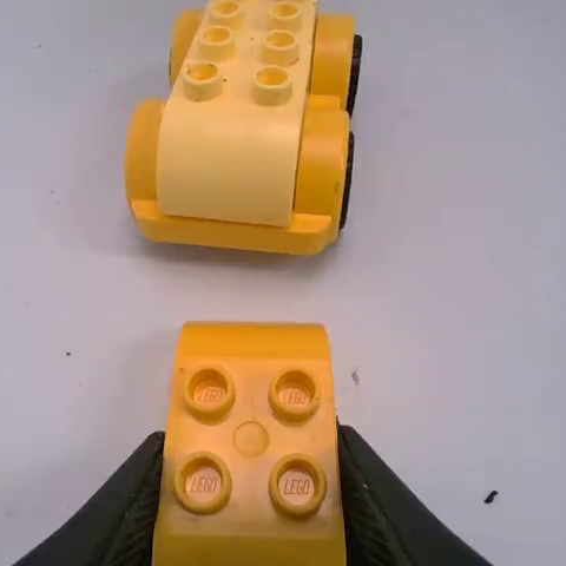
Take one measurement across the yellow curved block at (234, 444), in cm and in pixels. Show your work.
True size ≈ 3.2 cm
Edges: (165, 444), (336, 444)
Apparent size = 336 - 165 = 171 px
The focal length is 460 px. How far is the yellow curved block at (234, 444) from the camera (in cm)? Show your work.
Depth = focal length · true size / apparent size = 460 · 3.2 / 171 = 8.6 cm
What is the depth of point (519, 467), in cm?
10.0
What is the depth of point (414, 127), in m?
0.16
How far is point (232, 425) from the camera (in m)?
0.09
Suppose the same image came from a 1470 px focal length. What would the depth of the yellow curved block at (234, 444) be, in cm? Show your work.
Depth = focal length · true size / apparent size = 1470 · 3.2 / 171 = 27.5 cm
